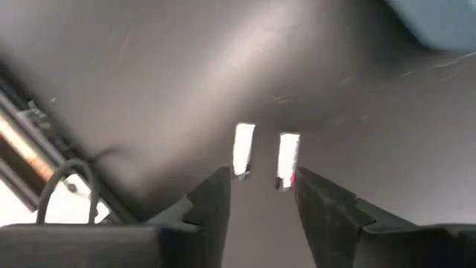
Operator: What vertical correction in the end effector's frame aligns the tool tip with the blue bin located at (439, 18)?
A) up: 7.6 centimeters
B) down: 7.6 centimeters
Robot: A
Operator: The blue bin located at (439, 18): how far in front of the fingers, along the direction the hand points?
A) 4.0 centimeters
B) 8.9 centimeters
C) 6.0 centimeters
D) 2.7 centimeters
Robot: B
